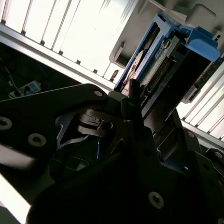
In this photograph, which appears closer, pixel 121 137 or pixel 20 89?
pixel 121 137

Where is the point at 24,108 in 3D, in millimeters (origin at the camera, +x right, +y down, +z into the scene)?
(-34, -1, 84)

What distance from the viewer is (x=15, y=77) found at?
53.69 inches

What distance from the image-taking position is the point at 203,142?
518 millimetres

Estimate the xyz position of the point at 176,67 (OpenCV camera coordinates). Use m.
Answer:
(0.040, -0.028, 0.125)

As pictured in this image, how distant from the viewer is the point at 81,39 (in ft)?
1.372

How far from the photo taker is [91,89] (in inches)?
4.47

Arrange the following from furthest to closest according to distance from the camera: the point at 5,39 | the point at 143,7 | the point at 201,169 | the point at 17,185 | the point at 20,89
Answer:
the point at 20,89 → the point at 5,39 → the point at 143,7 → the point at 201,169 → the point at 17,185

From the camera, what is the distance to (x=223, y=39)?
37.9 cm

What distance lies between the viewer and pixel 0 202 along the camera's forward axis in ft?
0.267

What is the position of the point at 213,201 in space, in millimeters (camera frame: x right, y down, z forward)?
(39, 34, 74)

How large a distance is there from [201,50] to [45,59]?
388 millimetres

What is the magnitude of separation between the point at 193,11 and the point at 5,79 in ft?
4.514

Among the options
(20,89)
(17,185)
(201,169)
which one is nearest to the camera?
(17,185)

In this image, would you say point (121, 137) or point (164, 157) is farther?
point (164, 157)

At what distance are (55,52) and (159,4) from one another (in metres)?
0.227

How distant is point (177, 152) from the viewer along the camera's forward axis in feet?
0.371

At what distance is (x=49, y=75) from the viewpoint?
134.3 centimetres

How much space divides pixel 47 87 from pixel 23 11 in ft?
3.326

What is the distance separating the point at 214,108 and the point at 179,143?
40.5cm

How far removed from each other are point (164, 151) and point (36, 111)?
0.078m

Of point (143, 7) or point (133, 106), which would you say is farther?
point (143, 7)

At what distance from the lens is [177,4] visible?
0.363 m
